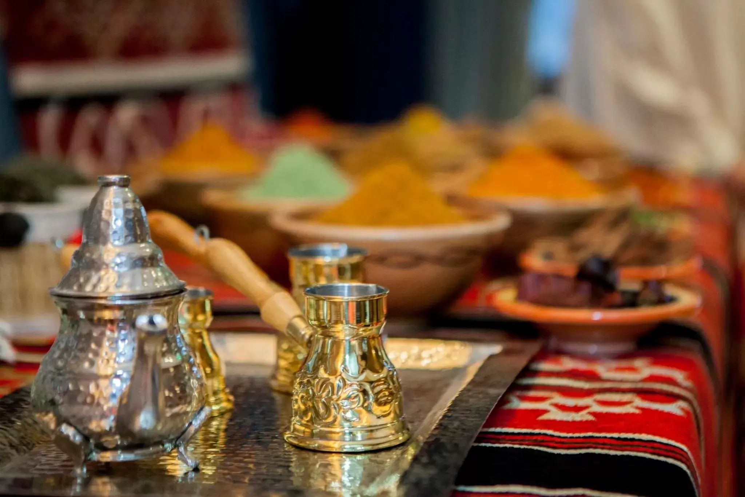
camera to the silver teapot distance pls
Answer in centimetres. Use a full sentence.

The distance from the camera to the silver teapot comes out to 84 cm.

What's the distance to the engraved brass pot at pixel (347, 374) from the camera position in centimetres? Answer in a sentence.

From the viewpoint of this photo, the engraved brass pot at pixel (347, 374) is 89 cm away.

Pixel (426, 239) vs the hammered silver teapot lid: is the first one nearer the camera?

no

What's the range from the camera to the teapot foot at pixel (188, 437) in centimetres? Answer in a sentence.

From the lens, the teapot foot at pixel (188, 437) is about 86 cm away.

